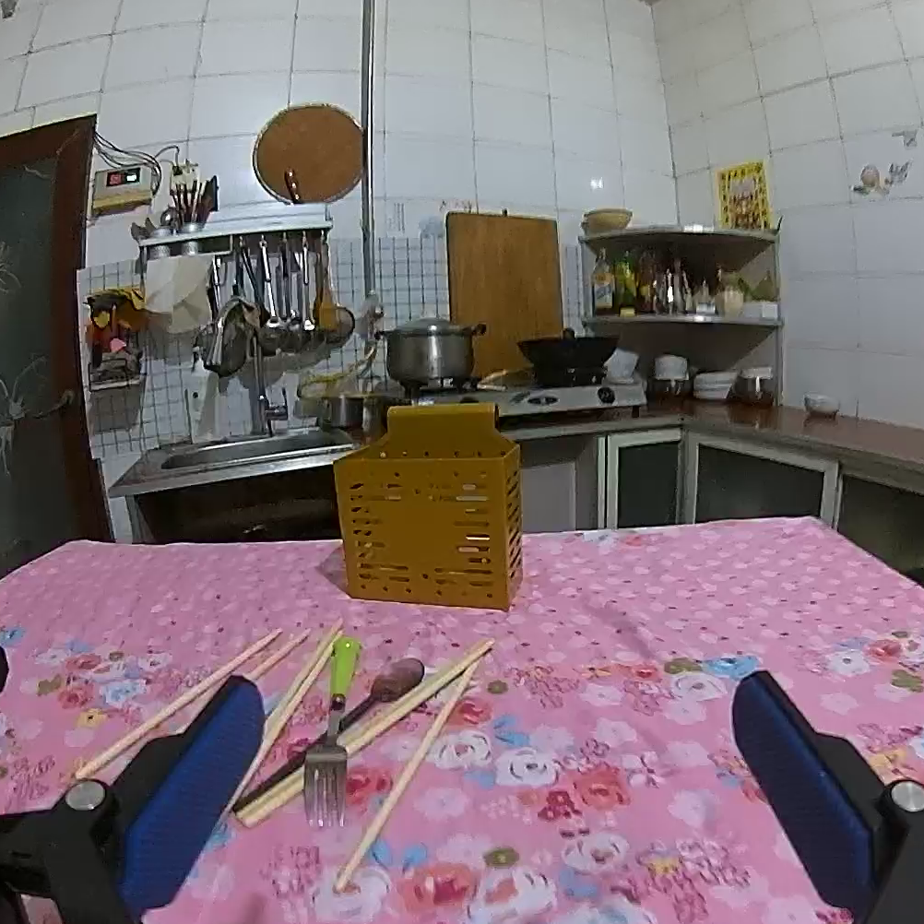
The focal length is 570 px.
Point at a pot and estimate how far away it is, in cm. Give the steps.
Location: (424, 351)
Opposite edges: (386, 355), (472, 348)
Size in pixels = √((472 − 386)² + (355 − 348)²) = 86 px
Physical size ≈ 23.5 cm
Depth = focal length × physical size ÷ size in pixels = 570 × 23.5 ÷ 86 = 155.8 cm
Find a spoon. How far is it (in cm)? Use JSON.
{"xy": [408, 671], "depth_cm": 36.6}
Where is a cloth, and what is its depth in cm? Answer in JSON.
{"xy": [583, 909], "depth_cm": 19.2}
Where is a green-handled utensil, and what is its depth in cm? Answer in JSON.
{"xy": [326, 764], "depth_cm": 27.9}
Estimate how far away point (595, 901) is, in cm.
19.5
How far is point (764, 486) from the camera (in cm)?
139.1
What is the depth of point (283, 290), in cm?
151.0
